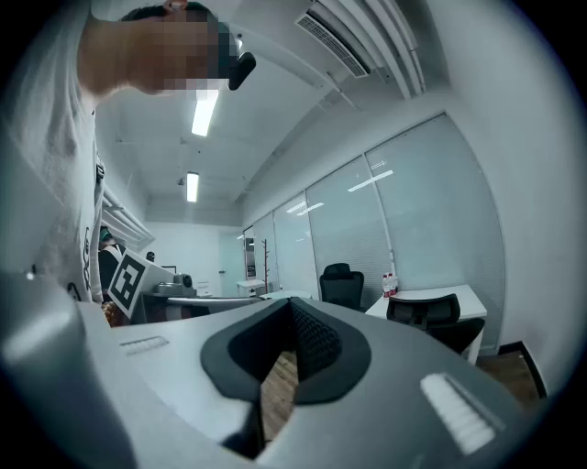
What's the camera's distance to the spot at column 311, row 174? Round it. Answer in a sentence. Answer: Judging by eye, the spot at column 311, row 174 is 200 cm from the camera.
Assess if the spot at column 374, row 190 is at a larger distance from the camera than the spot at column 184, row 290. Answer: Yep.
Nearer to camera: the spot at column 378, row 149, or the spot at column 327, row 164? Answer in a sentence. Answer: When the spot at column 378, row 149 and the spot at column 327, row 164 are compared by distance to the camera, the closer is the spot at column 378, row 149.
